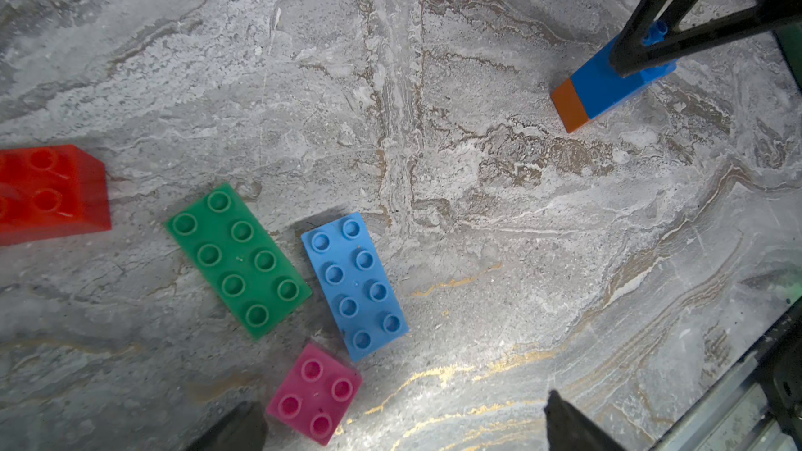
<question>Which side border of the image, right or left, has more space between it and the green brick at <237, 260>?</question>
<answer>right</answer>
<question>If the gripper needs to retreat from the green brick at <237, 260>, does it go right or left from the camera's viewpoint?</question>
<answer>right</answer>
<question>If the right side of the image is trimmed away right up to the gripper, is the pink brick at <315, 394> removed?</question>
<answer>no</answer>
